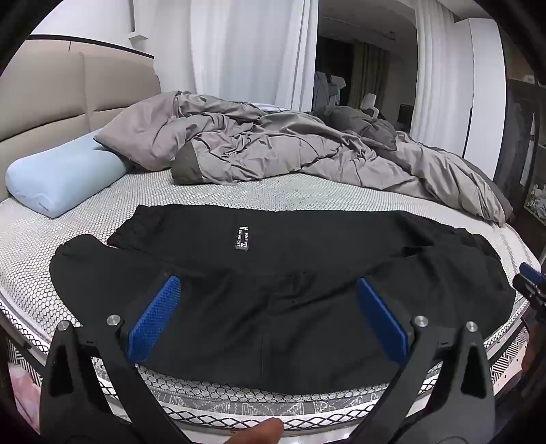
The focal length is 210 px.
> How far would I have to move to get from the spot at (200, 75) to the spot at (390, 241) in a straight line? Answer in feet. Reply in plain English.
~7.5 ft
> Which one is less deep in the scene, the spot at (390, 241) or the spot at (169, 367)? Reply in plain English.
The spot at (169, 367), it seems.
> Depth estimate for the spot at (181, 44), please. Answer in feet. Reply in plain English.
5.2 ft from the camera.
> So how far away from us is the spot at (200, 75) in this picture? Answer in feet. Reply in plain English.
Somewhere near 5.9 ft.
> I want to know how far the spot at (192, 51) is from the camera. Answer in feet. Reply in plain English.
I'd estimate 5.3 ft.
